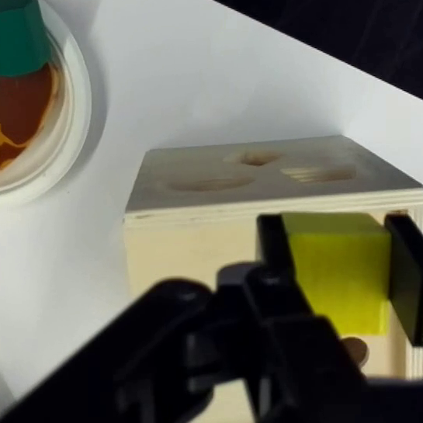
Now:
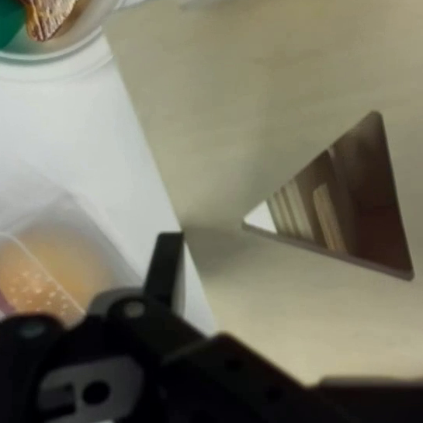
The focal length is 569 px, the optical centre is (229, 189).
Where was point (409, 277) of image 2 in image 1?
hidden
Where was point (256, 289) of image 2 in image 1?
hidden
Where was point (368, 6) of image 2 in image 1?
[209, 240]
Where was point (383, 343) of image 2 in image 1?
hidden
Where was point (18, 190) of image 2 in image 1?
out of view
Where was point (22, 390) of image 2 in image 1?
on the gripper
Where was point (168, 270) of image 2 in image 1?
on the gripper
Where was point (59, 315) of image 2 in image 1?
out of view
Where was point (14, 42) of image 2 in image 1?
out of view
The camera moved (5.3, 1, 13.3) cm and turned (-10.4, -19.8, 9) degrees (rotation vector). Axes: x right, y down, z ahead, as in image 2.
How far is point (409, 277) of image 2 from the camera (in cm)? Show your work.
Same point in image 1: hidden, so can't triangulate
Depth ≈ 16.1 cm
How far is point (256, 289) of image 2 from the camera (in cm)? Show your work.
Same point in image 1: hidden, so can't triangulate
Depth ≈ 17.0 cm
